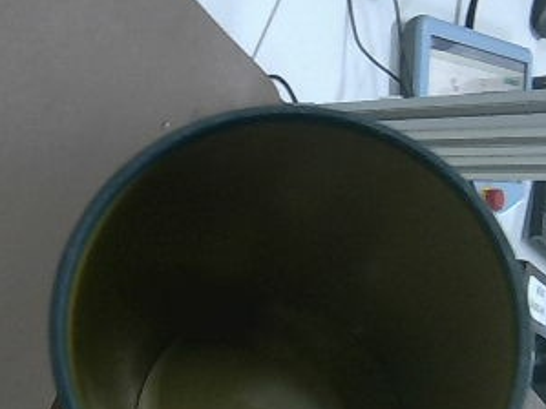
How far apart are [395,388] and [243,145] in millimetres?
69

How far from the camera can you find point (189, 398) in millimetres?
197

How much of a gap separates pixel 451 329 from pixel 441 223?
24 mm

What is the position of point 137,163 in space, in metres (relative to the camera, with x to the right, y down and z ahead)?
(-0.023, -0.007, 0.142)

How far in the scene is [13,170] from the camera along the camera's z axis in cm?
46.3

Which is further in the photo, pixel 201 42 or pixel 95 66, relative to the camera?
pixel 201 42

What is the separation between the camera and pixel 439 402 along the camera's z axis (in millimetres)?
171

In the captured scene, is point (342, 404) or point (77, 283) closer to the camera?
point (77, 283)

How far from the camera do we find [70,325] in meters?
0.13

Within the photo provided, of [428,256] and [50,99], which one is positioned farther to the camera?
[50,99]

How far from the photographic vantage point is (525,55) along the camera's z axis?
3.731ft

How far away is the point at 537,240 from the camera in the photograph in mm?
1282

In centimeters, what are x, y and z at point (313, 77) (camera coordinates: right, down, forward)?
(4.0, -12.7, 85.4)

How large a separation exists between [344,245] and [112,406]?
2.28 inches

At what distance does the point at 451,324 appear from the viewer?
16.5 cm

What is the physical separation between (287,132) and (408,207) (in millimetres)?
26

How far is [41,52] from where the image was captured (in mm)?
475

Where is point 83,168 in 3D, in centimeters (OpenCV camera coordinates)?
(-11.3, -2.1, 50.1)

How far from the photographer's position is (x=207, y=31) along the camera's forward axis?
1.897ft

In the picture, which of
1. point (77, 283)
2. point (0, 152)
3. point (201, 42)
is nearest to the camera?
point (77, 283)

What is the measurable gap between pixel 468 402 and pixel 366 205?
0.135ft

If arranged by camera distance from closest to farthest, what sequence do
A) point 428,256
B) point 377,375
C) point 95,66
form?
1. point 428,256
2. point 377,375
3. point 95,66

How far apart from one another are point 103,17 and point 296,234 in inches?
14.42
